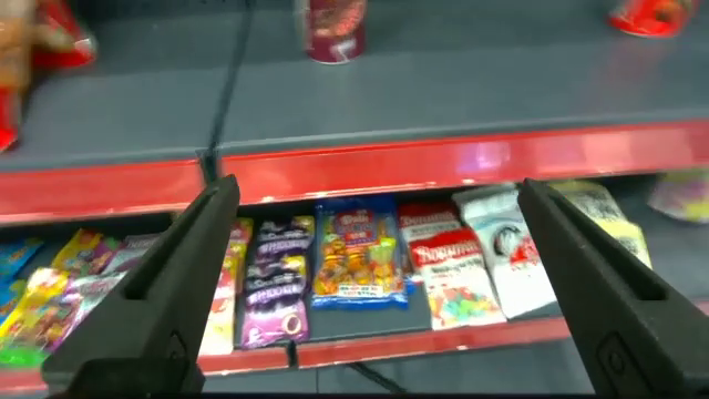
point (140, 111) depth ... 32 cm
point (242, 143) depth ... 28 cm
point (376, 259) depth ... 64 cm
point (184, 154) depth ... 28 cm
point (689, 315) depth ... 7 cm
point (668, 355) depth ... 7 cm
